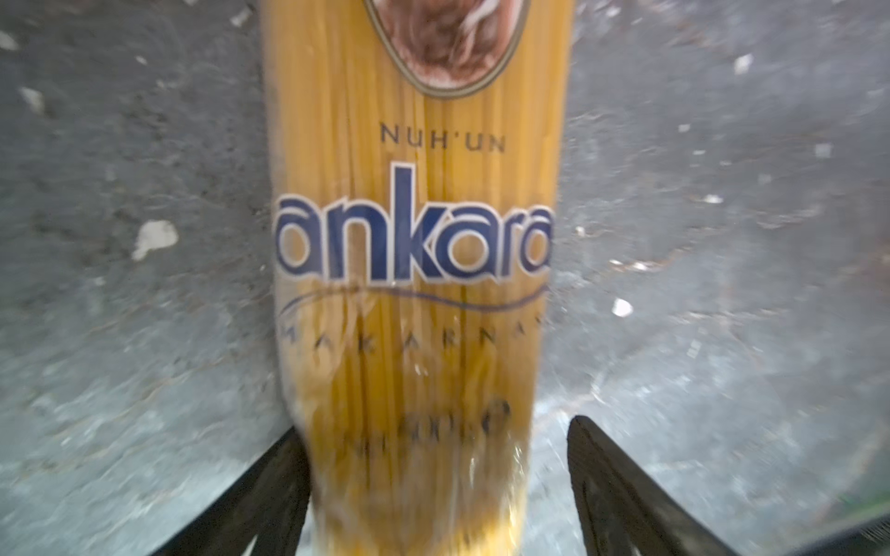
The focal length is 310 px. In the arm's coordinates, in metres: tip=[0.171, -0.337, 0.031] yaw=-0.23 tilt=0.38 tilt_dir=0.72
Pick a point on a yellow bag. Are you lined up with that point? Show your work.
Yellow bag: pixel (418, 91)
Spot straight below the gripper: (441, 444)
Gap right in the picture ≈ -0.008 m
Gap up in the picture ≈ 0.088 m
Picture right, in the arm's axes = (cos(yaw), sin(yaw)) = (cos(-0.23), sin(-0.23)) = (0.974, -0.228)
Picture up, in the arm's axes = (-sin(yaw), cos(yaw)) = (0.228, 0.974)
Move = gap right × picture right + gap up × picture up = -0.008 × (0.974, -0.228) + 0.088 × (0.228, 0.974) = (0.012, 0.088) m
Goal = tip + move = (0.171, -0.337) + (0.012, 0.088) = (0.183, -0.249) m
Distance to move = √(0.012² + 0.088²) = 0.089 m
Lined up (within 0.02 m)? 0.089 ≥ 0.02, so no
